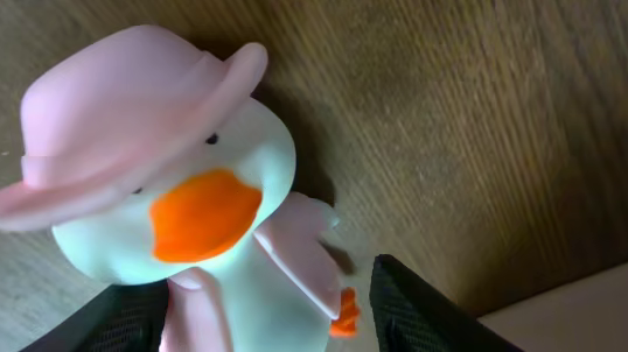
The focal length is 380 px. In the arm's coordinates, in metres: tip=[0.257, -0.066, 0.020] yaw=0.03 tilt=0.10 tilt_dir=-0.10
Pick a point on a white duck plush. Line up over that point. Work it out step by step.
White duck plush: pixel (158, 160)
Spot straight below the gripper: (267, 275)
Error right in the picture ≈ -0.020 m
Error up in the picture ≈ 0.042 m
Picture right, in the arm's axes = (cos(yaw), sin(yaw)) = (cos(0.03), sin(0.03)) = (1.000, 0.030)
Picture up, in the arm's axes = (-sin(yaw), cos(yaw)) = (-0.030, 1.000)
Move = error right * picture right + error up * picture up = -0.020 * (1.000, 0.030) + 0.042 * (-0.030, 1.000) = (-0.021, 0.041) m
Goal = tip + move = (0.257, -0.066) + (-0.021, 0.041) = (0.236, -0.025) m
Length of the move = sqrt((-0.021)^2 + 0.041^2) = 0.046 m
Lined up before moving (within 0.02 m)? 0.046 >= 0.02, so no
